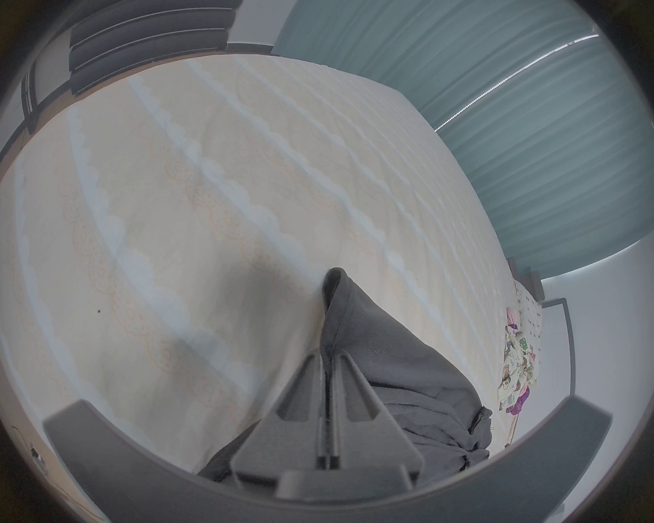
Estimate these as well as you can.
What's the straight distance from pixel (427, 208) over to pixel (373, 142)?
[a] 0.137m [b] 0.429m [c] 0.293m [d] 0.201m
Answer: [a]
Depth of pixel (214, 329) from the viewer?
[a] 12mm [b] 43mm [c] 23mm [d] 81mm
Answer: [d]
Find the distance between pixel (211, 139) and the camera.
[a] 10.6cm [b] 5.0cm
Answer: [a]
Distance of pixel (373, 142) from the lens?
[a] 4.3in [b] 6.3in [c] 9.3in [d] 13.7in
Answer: [c]
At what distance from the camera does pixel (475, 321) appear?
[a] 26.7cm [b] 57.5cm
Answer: [a]
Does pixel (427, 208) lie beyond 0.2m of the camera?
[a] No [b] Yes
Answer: [b]
